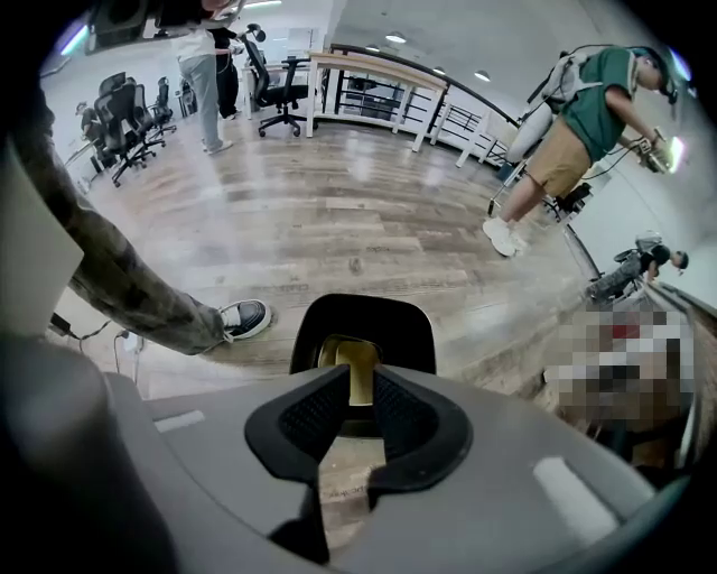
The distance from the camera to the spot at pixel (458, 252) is 83.5 cm.
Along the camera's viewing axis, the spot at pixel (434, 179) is 126.2 cm out.
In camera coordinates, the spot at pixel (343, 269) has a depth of 64.5 cm.
